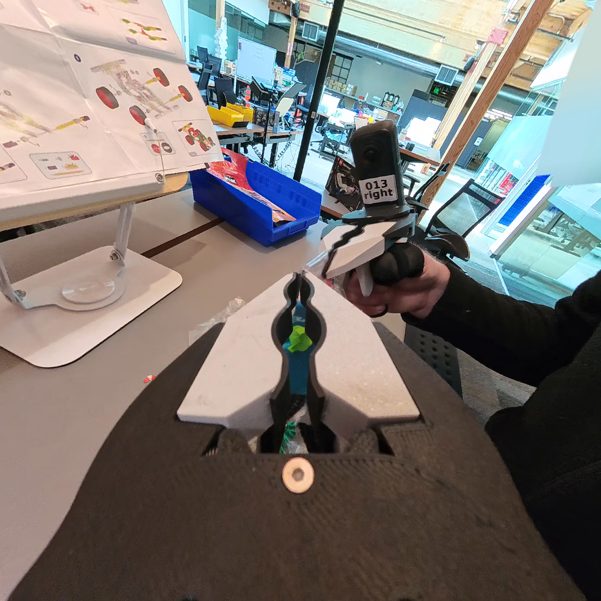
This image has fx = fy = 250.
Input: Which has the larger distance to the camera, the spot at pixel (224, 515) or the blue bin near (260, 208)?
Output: blue bin near (260, 208)
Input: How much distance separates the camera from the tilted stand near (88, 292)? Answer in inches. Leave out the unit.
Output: 14.6
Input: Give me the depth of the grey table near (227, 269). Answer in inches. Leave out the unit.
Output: 20.1
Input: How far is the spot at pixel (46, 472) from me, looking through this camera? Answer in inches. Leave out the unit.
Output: 9.1
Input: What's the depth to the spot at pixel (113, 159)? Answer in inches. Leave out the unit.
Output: 12.0
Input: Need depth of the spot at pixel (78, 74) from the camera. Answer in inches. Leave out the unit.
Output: 11.4
